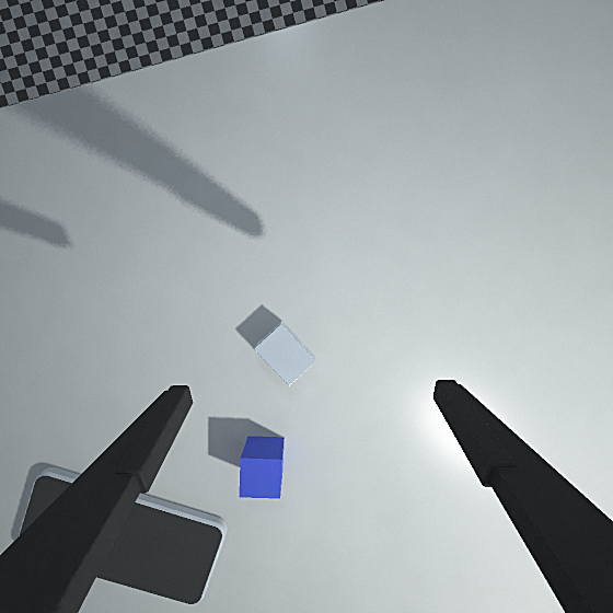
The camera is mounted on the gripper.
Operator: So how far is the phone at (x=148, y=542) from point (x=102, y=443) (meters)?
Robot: 0.081
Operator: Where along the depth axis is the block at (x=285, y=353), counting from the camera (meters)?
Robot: 0.198
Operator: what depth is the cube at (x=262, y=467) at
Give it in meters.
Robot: 0.192
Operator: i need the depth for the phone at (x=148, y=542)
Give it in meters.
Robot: 0.216
